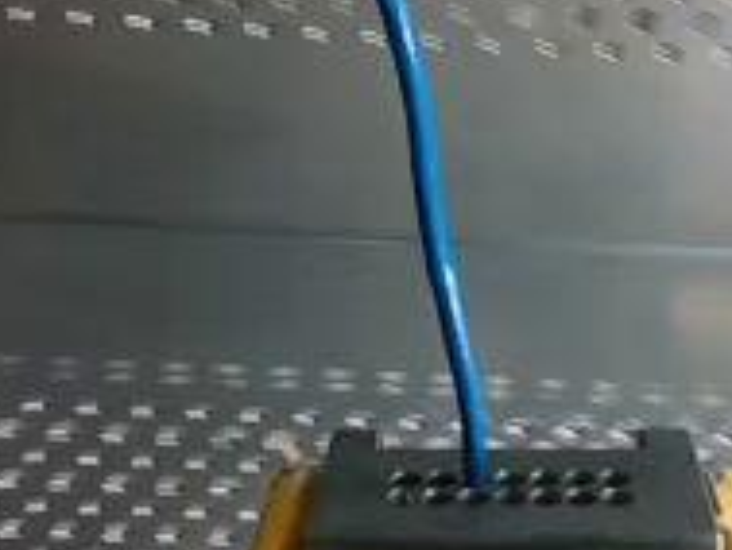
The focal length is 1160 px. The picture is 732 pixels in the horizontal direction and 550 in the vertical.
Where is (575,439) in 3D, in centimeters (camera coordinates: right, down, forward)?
(7.9, 6.2, 43.3)

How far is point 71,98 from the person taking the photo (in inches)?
16.66

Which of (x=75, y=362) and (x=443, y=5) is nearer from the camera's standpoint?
(x=443, y=5)

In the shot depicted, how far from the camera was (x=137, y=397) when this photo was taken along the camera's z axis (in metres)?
0.444

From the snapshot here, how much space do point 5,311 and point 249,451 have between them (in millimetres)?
101

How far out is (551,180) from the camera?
413 mm

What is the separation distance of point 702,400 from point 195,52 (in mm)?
221

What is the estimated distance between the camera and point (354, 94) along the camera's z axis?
0.413 m

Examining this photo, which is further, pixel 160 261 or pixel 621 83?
pixel 160 261

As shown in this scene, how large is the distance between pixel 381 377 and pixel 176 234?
90 millimetres

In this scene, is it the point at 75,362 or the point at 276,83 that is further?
the point at 75,362

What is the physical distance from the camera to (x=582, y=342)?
42.4 centimetres

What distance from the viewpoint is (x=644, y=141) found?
16.01 inches

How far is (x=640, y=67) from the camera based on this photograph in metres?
0.402

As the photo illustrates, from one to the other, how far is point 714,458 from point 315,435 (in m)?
0.152

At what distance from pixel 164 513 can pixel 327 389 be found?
0.264ft

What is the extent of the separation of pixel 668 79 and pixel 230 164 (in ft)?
0.513

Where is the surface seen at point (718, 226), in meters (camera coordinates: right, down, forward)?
(0.126, -0.018, 0.410)

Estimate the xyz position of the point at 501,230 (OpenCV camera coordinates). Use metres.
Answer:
(0.049, -0.016, 0.418)

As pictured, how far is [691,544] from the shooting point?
111 millimetres

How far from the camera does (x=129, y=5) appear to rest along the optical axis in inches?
16.33
